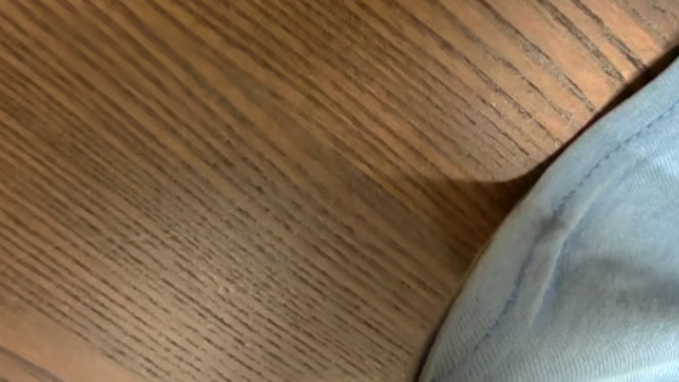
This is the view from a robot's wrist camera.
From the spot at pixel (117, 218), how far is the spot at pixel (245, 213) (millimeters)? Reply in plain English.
Straight-line distance, the spot at pixel (117, 218) to the spot at pixel (245, 213): 34 mm.
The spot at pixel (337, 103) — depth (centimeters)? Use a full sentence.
Relative to the camera, the spot at pixel (337, 103) sits at a depth of 14.4 cm.
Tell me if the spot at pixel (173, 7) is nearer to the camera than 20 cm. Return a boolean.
true
